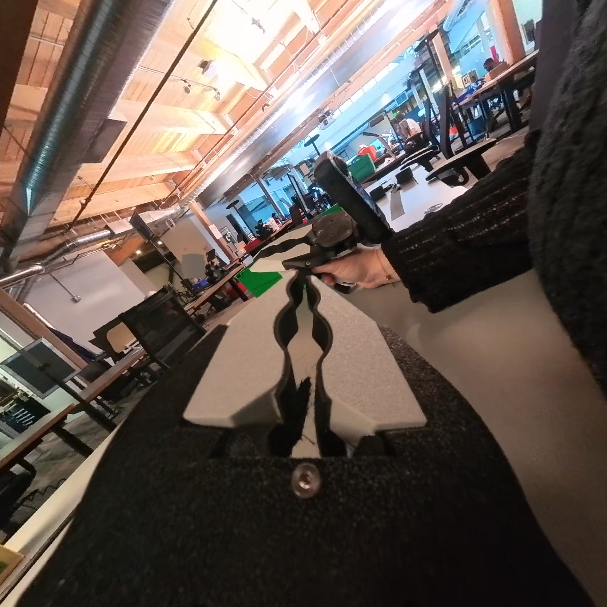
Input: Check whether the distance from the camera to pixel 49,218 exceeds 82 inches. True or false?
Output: True
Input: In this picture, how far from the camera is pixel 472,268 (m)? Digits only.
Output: 0.229
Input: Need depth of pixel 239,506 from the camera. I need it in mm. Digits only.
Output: 46
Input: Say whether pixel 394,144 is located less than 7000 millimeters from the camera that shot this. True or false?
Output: True
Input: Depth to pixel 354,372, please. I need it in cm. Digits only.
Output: 7.7
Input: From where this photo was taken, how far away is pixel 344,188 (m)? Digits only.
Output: 0.268
